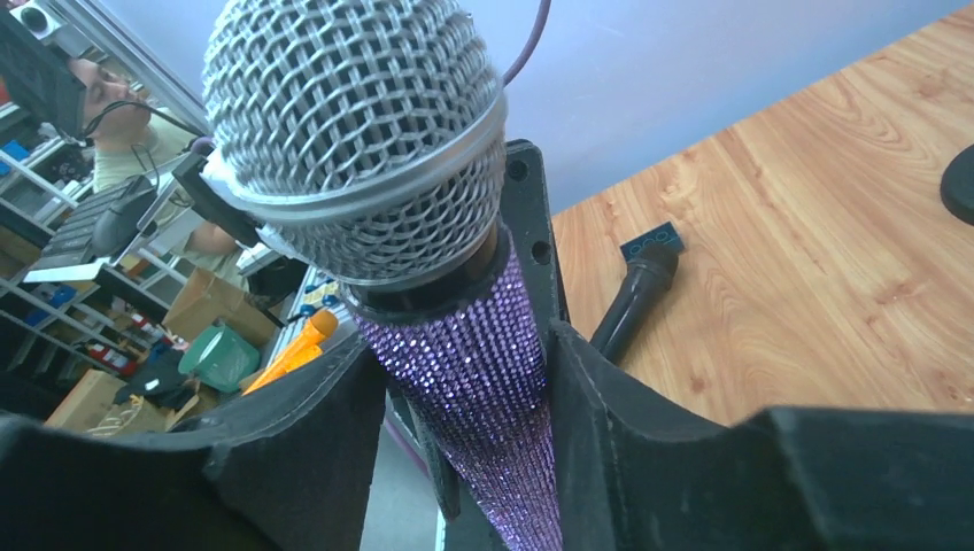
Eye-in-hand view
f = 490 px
Prompt: The glittery purple microphone at (x=356, y=106), left or right of the fingertips, and how much (millimetres)? Tell me briefly.
Response: 12 mm to the left, more or less.

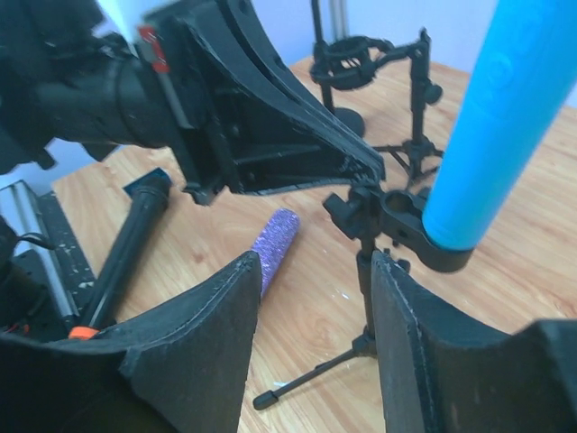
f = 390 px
Prompt: The glittery purple microphone, left or right of the fingertips, and how much (millimetres)? Tell me briefly.
Response: 60 mm to the left, more or less.

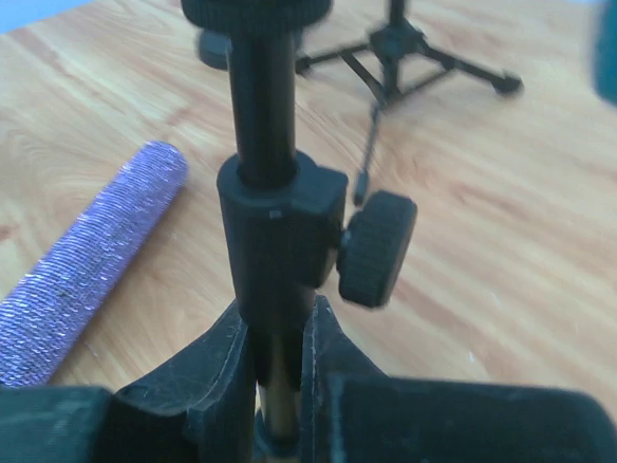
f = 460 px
Prompt: The small tripod holder at (x=396, y=41), left or right of the fingertips, and how much (millimetres)? Tell me briefly.
Response: 77 mm to the right, more or less.

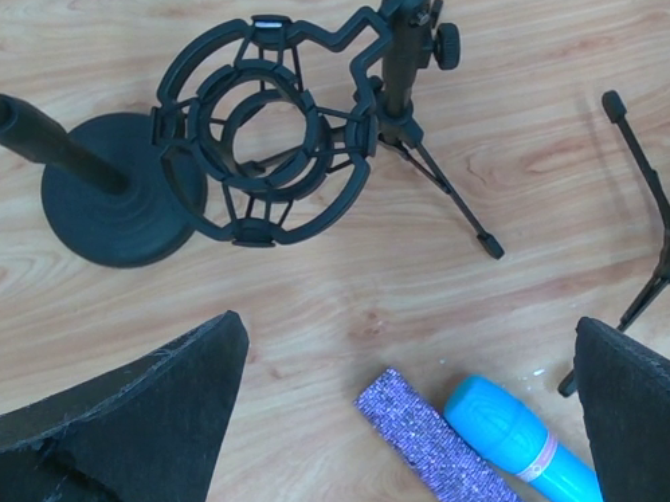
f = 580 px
Prompt: The blue microphone, left or right of the fingertips, and how much (millimetres)? Tell me briefly.
Response: 59 mm to the right, more or less.

